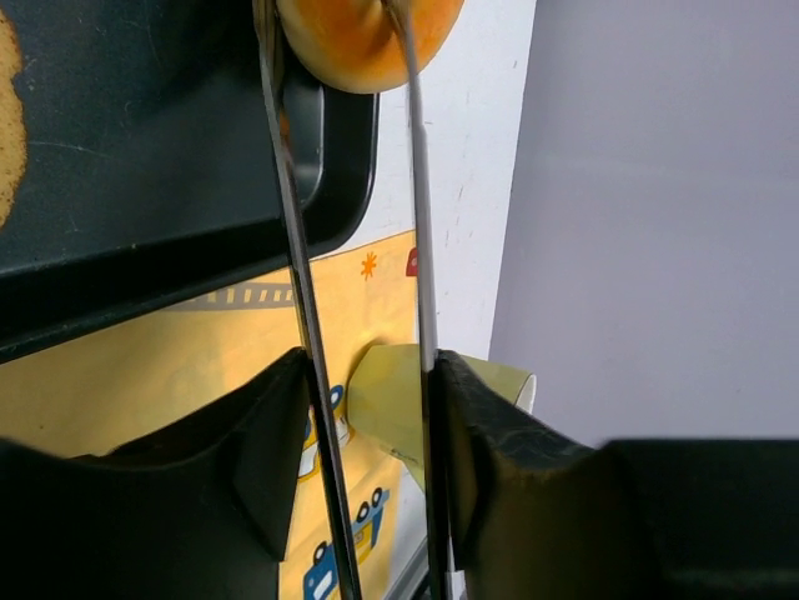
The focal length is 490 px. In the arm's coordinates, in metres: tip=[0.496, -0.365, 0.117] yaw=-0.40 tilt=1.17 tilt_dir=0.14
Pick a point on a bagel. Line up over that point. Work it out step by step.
Bagel: pixel (365, 43)
Where the gripper would land: (165, 308)
Gap right in the picture: about 0.069 m
Gap up in the picture: about 0.093 m
Picture right, in the arm's axes = (cos(yaw), sin(yaw)) = (cos(-0.40), sin(-0.40)) = (0.921, -0.389)
Picture up, in the arm's axes = (-sin(yaw), cos(yaw)) = (0.389, 0.921)
Move = gap right * picture right + gap up * picture up = 0.069 * (0.921, -0.389) + 0.093 * (0.389, 0.921) = (0.100, 0.059) m
New position = tip + move = (0.496, -0.365) + (0.100, 0.059) = (0.596, -0.306) m
Length of the move = sqrt(0.100^2 + 0.059^2) = 0.116 m
Lined up already (within 0.02 m)? 0.116 >= 0.02, so no
